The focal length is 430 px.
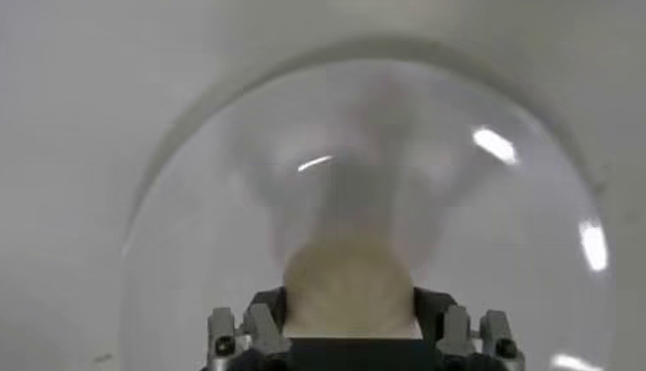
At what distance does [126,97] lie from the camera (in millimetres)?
264

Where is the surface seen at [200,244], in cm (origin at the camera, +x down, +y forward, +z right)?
(3.7, 26.5, -7.7)

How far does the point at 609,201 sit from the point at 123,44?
0.338 metres

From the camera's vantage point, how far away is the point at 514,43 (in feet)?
0.914

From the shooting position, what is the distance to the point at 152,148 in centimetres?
26.7

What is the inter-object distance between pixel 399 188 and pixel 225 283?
5.01 inches

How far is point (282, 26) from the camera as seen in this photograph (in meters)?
0.267

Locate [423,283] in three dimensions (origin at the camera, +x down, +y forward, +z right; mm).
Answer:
(66, 282, 68)

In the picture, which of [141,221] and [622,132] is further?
[622,132]

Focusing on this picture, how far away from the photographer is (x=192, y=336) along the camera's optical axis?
27.3 centimetres

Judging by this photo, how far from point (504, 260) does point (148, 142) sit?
0.243 metres

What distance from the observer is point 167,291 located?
0.869 ft

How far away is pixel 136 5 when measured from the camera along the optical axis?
261 mm

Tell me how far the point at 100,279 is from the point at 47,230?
4.4 cm

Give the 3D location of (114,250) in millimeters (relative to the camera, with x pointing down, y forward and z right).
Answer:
(41, 269, -132)

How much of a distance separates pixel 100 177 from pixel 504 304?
0.277 meters

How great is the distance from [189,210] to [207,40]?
0.344 ft

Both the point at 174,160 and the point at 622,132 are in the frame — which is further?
the point at 622,132

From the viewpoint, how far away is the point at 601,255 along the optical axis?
0.877 feet

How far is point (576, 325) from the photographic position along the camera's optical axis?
27.7 cm
